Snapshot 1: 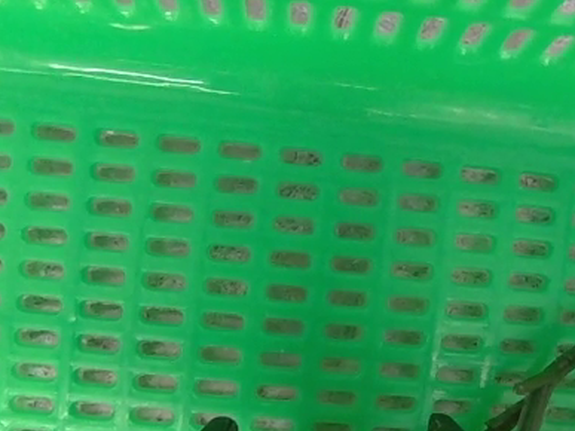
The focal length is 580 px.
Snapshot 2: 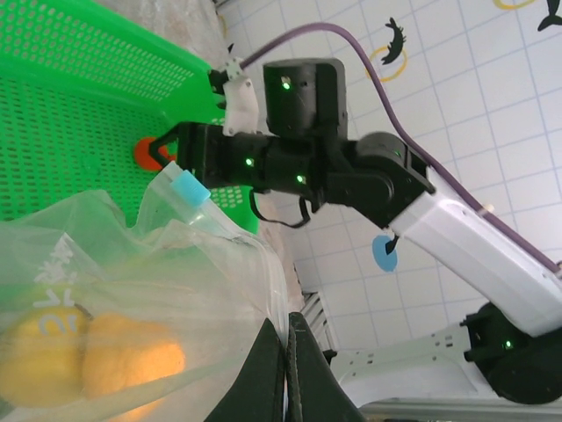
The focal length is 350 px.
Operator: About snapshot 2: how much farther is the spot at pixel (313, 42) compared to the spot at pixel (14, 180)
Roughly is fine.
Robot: By about 418 mm.
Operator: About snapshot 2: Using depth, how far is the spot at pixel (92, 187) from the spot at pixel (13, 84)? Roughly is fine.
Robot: I get 121 mm.
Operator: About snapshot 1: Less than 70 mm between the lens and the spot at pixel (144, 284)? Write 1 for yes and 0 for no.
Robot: 0
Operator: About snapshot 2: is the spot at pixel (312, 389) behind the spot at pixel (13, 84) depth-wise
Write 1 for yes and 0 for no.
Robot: 0
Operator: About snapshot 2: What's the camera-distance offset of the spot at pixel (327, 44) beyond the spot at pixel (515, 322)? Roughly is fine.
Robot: It's 402 mm deeper.
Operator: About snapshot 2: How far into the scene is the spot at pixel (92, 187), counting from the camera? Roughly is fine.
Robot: I'd say 381 mm.
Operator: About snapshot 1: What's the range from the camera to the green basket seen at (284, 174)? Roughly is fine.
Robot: Approximately 113 mm.
